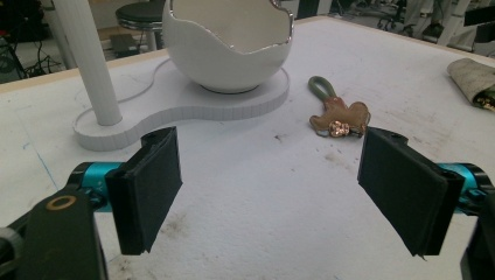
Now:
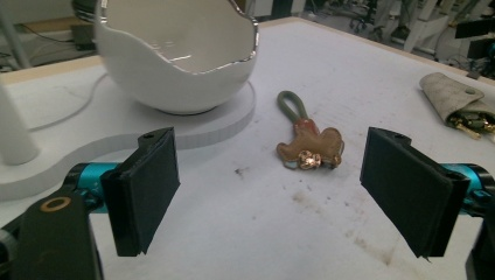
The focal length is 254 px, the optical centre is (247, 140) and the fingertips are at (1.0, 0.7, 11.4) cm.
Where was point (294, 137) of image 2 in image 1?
[325, 111]
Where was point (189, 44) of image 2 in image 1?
[234, 35]
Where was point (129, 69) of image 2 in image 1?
[191, 52]
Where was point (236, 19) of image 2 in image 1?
[273, 11]
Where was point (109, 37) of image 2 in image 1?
[175, 27]
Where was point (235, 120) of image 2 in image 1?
[273, 97]
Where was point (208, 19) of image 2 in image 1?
[248, 13]
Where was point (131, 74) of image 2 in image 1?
[192, 56]
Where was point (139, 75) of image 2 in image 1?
[199, 56]
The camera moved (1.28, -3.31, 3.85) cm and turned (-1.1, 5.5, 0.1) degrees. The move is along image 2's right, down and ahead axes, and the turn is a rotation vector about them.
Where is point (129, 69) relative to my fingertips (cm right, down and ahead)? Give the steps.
Same point in image 1: (191, 52)
Lens distortion: small
Without the rotation = (191, 52) rotated by (1.1, -5.5, -0.1) degrees = (164, 44)
Shift in x = 164 − 129 = 35 px
Pixels from centre = 164 − 247 = -83 px
Depth = (focal length × move right − pixels from centre × move ahead) ÷ shift = (254 × 1.28 − (-83) × 3.85) ÷ 35 = (325.12 − (-319.55)) ÷ 35 = 644.67 ÷ 35 = 18.4 cm
Right of the camera ≈ -8.7 cm
Down from the camera ≈ -5.2 cm
Offset = (right, down, depth) − fingertips = (-8.7, -5.2, 18.4) − (1.0, 0.7, 11.4) = (-9.7, -5.9, 7.0) cm
Between the fingers? no
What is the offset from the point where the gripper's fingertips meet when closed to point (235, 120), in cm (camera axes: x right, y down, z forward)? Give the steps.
Same point in image 1: (273, 97)
Lens distortion: small
Without the rotation = (273, 97) rotated by (1.1, -5.5, -0.1) degrees = (248, 92)
Shift in y = 92 − 120 = -28 px
Pixels from centre = 92 − 140 = -48 px
Depth = (focal length × move down − pixels from centre × move ahead) ÷ shift = (254 × (-3.31) − (-48) × 3.85) ÷ (-28) = (-840.74 − (-184.8)) ÷ (-28) = -655.94 ÷ (-28) = 23.4 cm
Right of the camera = (x − centre x) × depth ÷ focal length = (235 − 247) × 23.4 ÷ 254 = -1.1 cm
Down from the camera = (y − centre y) × depth ÷ focal length = (120 − 140) × 23.4 ÷ 254 = -1.8 cm
Offset = (right, down, depth) − fingertips = (-1.1, -1.8, 23.4) − (1.0, 0.7, 11.4) = (-2.1, -2.5, 12.0) cm
Between the fingers? no
